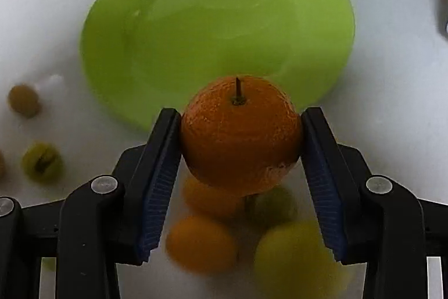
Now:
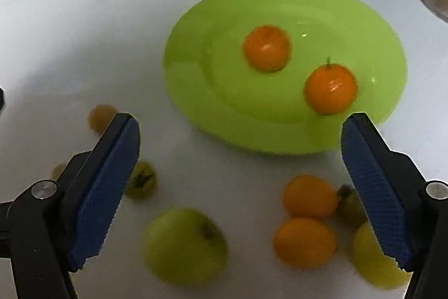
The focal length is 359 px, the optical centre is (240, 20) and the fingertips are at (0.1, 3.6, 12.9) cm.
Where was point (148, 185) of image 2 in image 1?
[51, 169]
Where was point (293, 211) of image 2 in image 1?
[196, 209]
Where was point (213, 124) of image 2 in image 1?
[135, 105]
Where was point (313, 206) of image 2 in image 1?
[217, 204]
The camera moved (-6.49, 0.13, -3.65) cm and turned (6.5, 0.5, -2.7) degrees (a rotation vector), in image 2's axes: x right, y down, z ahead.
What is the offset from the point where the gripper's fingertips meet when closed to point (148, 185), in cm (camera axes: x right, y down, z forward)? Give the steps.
In image 1: (51, 169)
Lens distortion: too large to triangulate
Estimated depth ≈ 21.8 cm
Right of the camera ≈ -6.2 cm
Down from the camera ≈ 11.1 cm
Offset = (right, down, depth) − fingertips = (-6.2, 11.1, 21.8) − (0.1, 3.6, 12.9) = (-6.3, 7.5, 8.9) cm
Would closing now pinch that exact spot? no
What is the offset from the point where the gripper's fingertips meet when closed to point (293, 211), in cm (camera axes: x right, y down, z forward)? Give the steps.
In image 1: (196, 209)
Lens distortion: too large to triangulate
Estimated depth ≈ 20.1 cm
Right of the camera ≈ 3.3 cm
Down from the camera ≈ 12.0 cm
Offset = (right, down, depth) − fingertips = (3.3, 12.0, 20.1) − (0.1, 3.6, 12.9) = (3.2, 8.4, 7.2) cm
Would closing now pinch that exact spot? no
